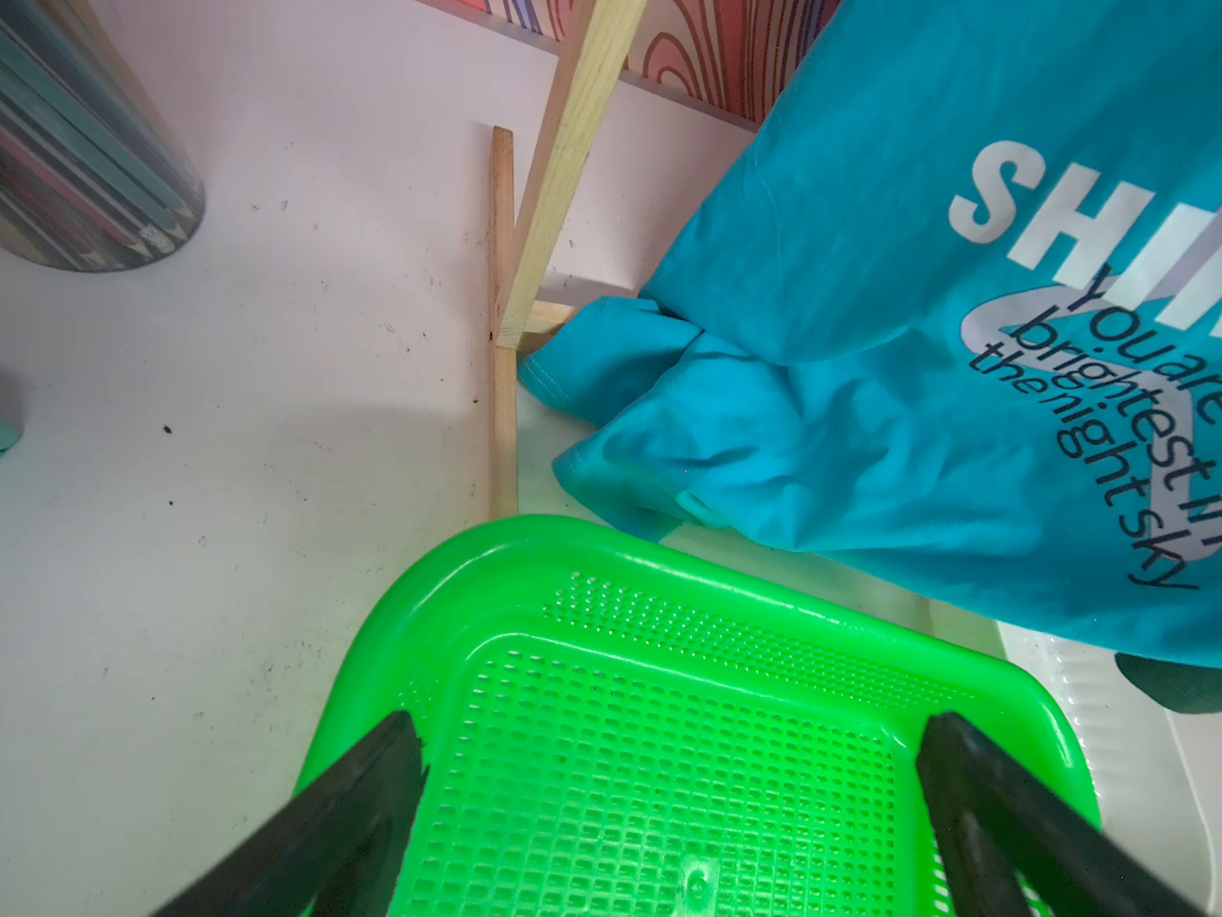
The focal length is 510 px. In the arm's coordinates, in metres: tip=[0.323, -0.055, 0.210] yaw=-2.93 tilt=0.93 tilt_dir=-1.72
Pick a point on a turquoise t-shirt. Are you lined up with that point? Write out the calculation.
Turquoise t-shirt: pixel (1001, 348)
Going straight down, the gripper lands at: (502, 694)
Offset right in the picture ~ 0.160 m
Offset up in the picture ~ 0.128 m
Picture right, in the arm's axes = (cos(yaw), sin(yaw)) = (cos(-2.93), sin(-2.93)) = (-0.978, -0.210)
Picture up, in the arm's axes = (-sin(yaw), cos(yaw)) = (0.210, -0.978)
Move = offset right * picture right + offset up * picture up = 0.160 * (-0.978, -0.210) + 0.128 * (0.210, -0.978) = (-0.130, -0.159) m
New position = tip + move = (0.323, -0.055) + (-0.130, -0.159) = (0.193, -0.214) m
Length of the move = sqrt((-0.130)**2 + (-0.159)**2) = 0.205 m
Lined up (within 0.02 m)? 0.205 >= 0.02, so no
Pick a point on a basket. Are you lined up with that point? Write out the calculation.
Basket: pixel (670, 720)
Going straight down, the gripper lands at: (502, 694)
Offset right in the picture ~ 0.093 m
Offset up in the picture ~ -0.014 m
Picture right, in the arm's axes = (cos(yaw), sin(yaw)) = (cos(-2.93), sin(-2.93)) = (-0.978, -0.210)
Picture up, in the arm's axes = (-sin(yaw), cos(yaw)) = (0.210, -0.978)
Move = offset right * picture right + offset up * picture up = 0.093 * (-0.978, -0.210) + (-0.014) * (0.210, -0.978) = (-0.094, -0.006) m
New position = tip + move = (0.323, -0.055) + (-0.094, -0.006) = (0.229, -0.061) m
Length of the move = sqrt((-0.094)**2 + (-0.006)**2) = 0.094 m
Lined up (within 0.02 m)? 0.094 >= 0.02, so no
